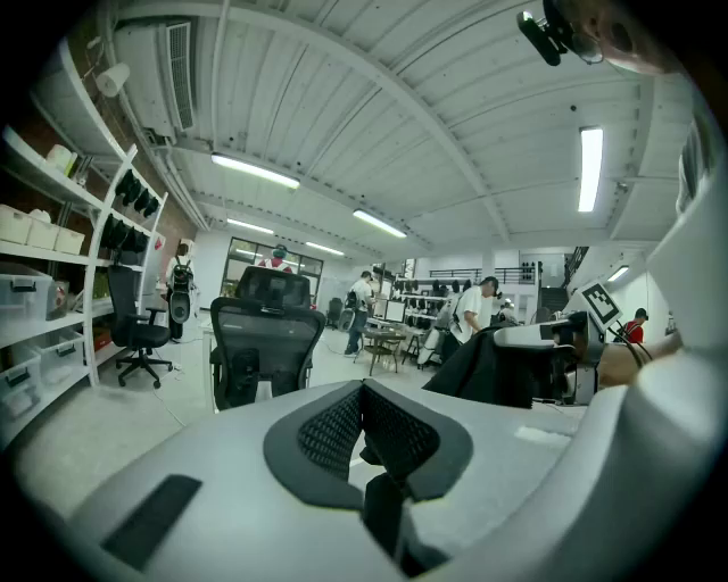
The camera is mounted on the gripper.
Of the pair point column 208, row 291 and point column 322, row 319, the one farther out is point column 208, row 291.
Of point column 390, row 207 and point column 412, row 146, the one farther from the camera is point column 390, row 207.
The distance from the camera to point column 418, row 218 is 3.30 m.
In terms of distance to the camera, between point column 478, row 208 and point column 237, row 246 the larger belongs to point column 237, row 246.
The distance from point column 208, row 291 to point column 237, row 246 is 1.69 m.
Point column 390, row 207 and point column 418, row 218 sit about 0.64 m from each other.
